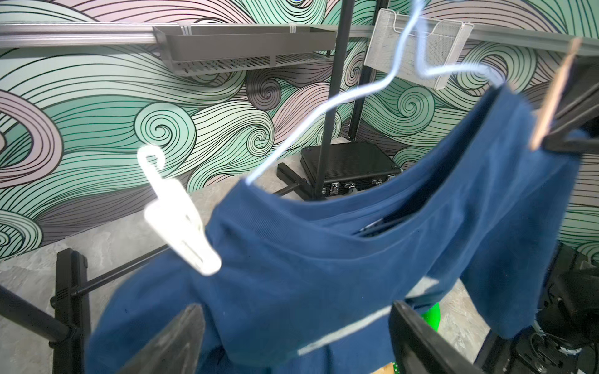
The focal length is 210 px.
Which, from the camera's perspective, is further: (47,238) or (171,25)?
(47,238)

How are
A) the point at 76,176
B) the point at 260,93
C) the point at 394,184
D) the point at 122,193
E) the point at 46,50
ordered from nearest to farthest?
the point at 394,184, the point at 46,50, the point at 76,176, the point at 122,193, the point at 260,93

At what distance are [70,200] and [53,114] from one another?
0.194 m

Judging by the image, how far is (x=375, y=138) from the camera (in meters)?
0.975

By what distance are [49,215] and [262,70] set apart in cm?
64.1

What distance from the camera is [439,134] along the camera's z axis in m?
0.756

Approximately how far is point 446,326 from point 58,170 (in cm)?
87.7

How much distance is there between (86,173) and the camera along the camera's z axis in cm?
49.9

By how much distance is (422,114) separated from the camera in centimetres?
77.8

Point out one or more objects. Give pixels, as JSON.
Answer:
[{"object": "white clothespin", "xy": [181, 223]}]

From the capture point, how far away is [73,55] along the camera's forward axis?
39.4cm

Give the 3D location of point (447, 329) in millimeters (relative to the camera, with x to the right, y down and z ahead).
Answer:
(296, 253, 408)

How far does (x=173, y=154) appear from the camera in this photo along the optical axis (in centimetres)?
59.7

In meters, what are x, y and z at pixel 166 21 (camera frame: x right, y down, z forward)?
(-0.273, -0.337, 0.445)

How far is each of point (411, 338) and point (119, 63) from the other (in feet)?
2.046

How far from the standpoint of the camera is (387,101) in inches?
34.21

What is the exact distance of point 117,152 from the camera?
0.515 metres

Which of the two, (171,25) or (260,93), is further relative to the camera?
(260,93)
